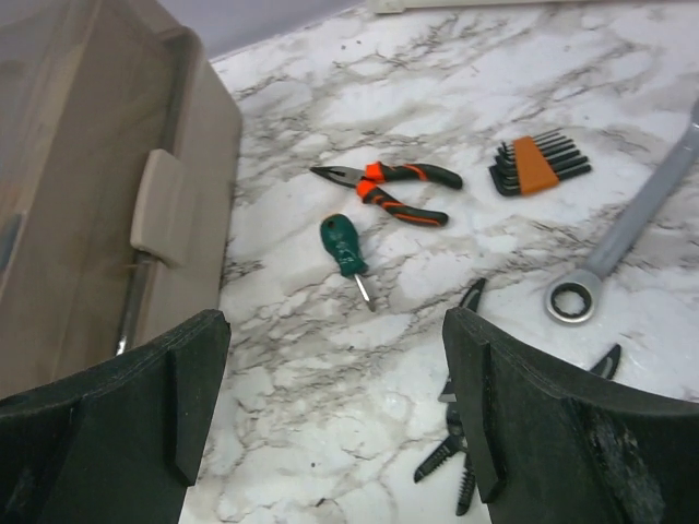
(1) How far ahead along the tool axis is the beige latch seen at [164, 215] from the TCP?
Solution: 18.0 cm
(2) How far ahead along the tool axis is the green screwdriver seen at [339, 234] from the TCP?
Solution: 18.9 cm
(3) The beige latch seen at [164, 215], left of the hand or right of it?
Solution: left
